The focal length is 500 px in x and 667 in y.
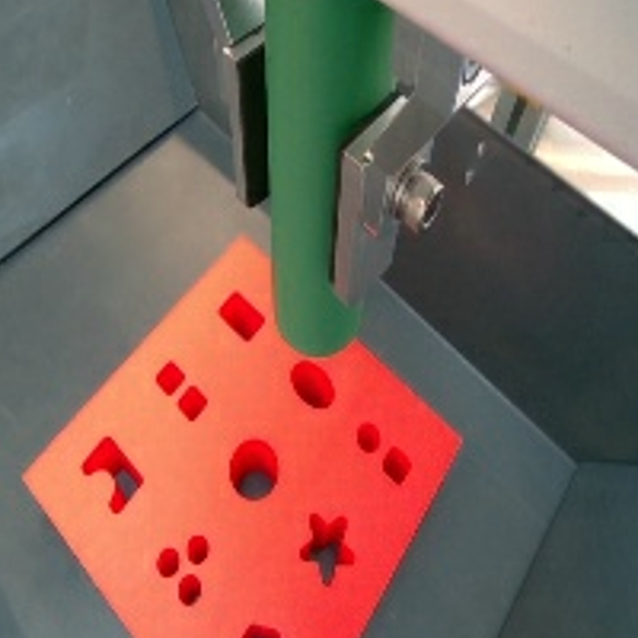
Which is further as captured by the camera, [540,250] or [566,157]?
[566,157]

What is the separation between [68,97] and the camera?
496mm

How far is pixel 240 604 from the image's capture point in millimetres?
318

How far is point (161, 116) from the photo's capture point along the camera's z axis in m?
0.553

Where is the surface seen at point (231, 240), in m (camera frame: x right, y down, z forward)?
(-0.090, -0.060, 0.503)

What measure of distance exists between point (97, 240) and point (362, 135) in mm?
436

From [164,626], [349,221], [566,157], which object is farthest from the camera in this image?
[566,157]

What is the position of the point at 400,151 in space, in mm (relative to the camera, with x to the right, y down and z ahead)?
(18, -29, 115)

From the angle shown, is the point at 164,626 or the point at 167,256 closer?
the point at 164,626

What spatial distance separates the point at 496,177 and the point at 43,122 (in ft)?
1.408

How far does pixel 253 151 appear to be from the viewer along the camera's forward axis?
14.7 cm

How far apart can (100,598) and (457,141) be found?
1.243 feet

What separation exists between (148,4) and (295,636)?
0.505m

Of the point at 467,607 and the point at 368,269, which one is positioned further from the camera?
the point at 467,607

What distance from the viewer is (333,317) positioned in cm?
16.8

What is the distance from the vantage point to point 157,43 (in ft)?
1.804

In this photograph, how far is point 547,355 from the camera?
419 millimetres

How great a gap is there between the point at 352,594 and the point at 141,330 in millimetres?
257

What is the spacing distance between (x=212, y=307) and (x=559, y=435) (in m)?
0.308

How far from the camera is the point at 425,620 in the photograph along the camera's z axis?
37.3 centimetres

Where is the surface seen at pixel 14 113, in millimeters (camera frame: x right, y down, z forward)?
(-299, -152, 467)

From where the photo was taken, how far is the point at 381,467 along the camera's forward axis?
367 millimetres

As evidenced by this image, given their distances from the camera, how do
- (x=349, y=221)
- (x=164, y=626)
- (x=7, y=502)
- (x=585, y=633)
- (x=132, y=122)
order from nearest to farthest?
(x=349, y=221), (x=164, y=626), (x=585, y=633), (x=7, y=502), (x=132, y=122)
